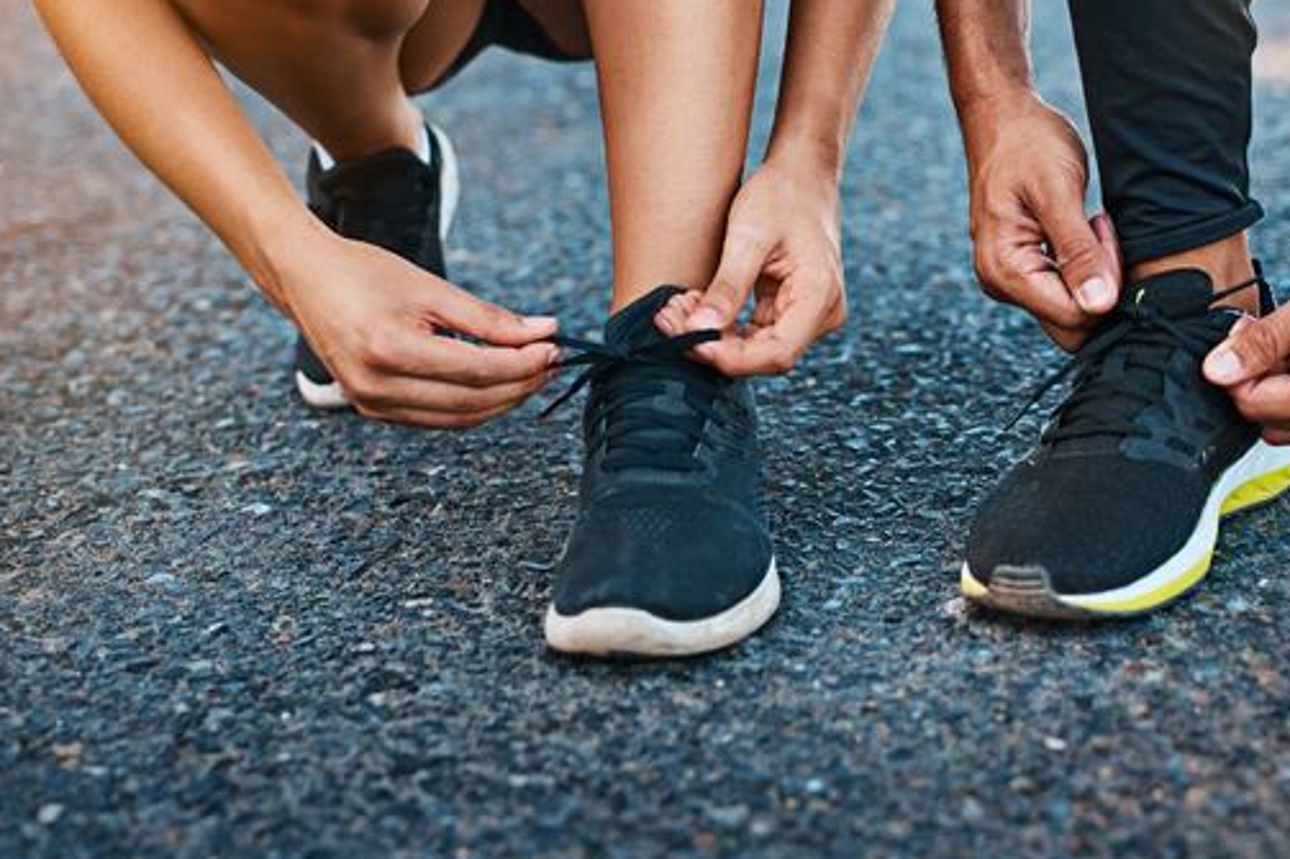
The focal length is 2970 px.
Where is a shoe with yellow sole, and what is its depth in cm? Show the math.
Pixel: (1127, 467)
Endpoints: (1032, 614), (1247, 283)
Apparent span = √((1247 − 1032)² + (614 − 283)²) = 395 px
Physical span ≈ 17.5 cm
Depth = focal length × physical span ÷ apparent span = 2970 × 17.5 ÷ 395 = 131.6 cm
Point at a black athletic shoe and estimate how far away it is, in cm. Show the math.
Pixel: (660, 501)
Endpoints: (657, 288), (665, 655)
Apparent span = √((665 − 657)² + (655 − 288)²) = 367 px
Physical span ≈ 16.0 cm
Depth = focal length × physical span ÷ apparent span = 2970 × 16.0 ÷ 367 = 129.5 cm
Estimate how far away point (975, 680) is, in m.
1.241
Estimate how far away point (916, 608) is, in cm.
131.1
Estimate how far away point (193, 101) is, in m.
1.377
